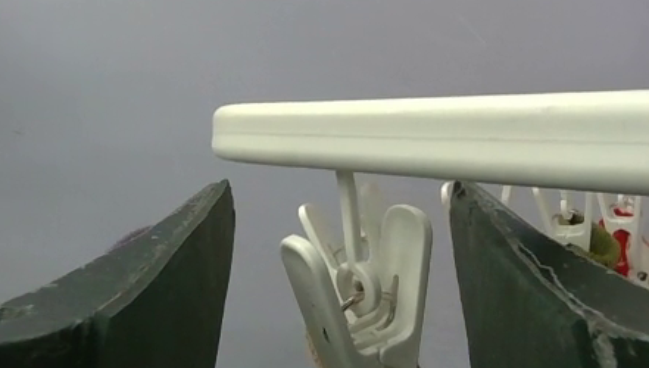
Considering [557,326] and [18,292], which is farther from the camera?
[18,292]

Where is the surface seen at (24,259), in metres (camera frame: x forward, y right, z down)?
(0.791, -0.361, 0.090)

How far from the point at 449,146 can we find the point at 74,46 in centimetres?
67.6

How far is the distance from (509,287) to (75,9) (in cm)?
68.4

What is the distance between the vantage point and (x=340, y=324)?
5.14 inches

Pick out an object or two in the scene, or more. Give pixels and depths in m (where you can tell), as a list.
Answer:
- hanger (611,142)
- clip (364,318): 0.135 m

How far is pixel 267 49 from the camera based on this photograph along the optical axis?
66.0cm

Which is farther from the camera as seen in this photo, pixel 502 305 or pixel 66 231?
pixel 66 231

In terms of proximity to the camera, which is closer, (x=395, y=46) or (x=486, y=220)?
(x=486, y=220)

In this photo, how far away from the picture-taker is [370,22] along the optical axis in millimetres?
635

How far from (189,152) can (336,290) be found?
1.976ft

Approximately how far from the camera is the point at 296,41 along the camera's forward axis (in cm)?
65.3

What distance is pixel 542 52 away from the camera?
2.030 ft

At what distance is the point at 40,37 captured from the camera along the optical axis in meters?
0.695

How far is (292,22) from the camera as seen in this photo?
0.647 meters

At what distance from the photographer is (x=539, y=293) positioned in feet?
0.272

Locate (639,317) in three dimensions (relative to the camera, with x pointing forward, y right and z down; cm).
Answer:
(7.1, 3.5, 1.5)

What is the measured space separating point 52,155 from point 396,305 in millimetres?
688
